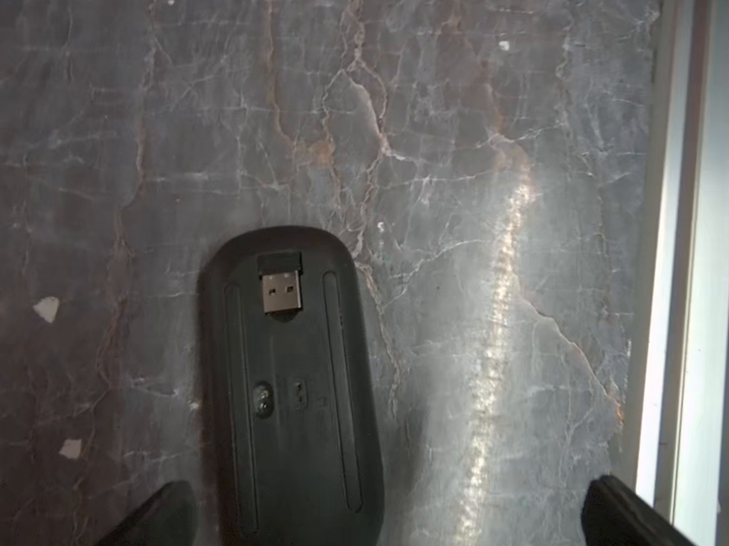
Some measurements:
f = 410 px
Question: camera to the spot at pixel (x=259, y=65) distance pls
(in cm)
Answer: 17.7 centimeters

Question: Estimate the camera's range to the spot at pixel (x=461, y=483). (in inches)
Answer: 6.3 inches

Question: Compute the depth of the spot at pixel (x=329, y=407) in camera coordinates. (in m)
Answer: 0.136 meters

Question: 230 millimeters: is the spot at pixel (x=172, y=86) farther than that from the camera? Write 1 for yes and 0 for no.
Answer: 0

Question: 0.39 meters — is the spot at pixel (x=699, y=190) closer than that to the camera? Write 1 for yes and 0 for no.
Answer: 1

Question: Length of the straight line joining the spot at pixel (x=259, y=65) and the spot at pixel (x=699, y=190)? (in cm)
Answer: 21.0 centimeters

